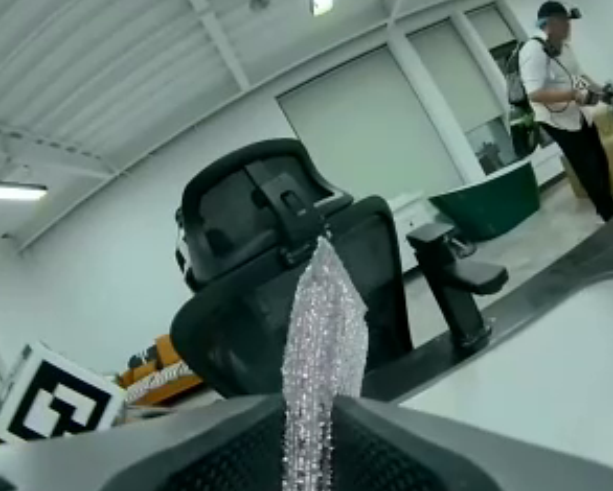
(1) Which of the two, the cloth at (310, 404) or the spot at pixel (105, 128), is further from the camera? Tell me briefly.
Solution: the spot at pixel (105, 128)
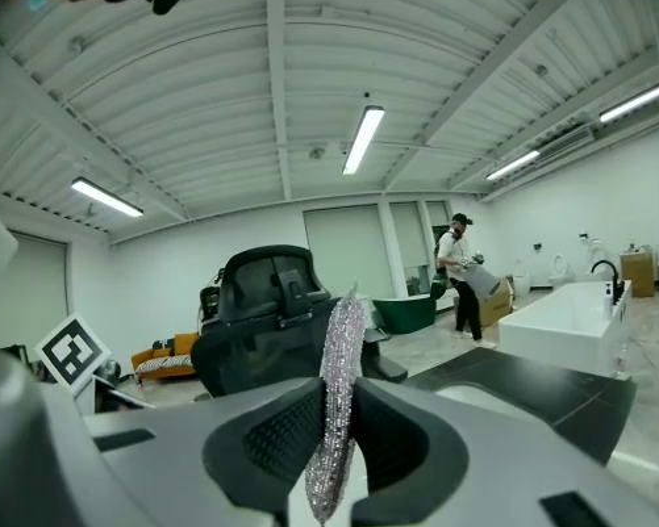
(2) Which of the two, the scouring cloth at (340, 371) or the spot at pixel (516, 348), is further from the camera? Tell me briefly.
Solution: the spot at pixel (516, 348)
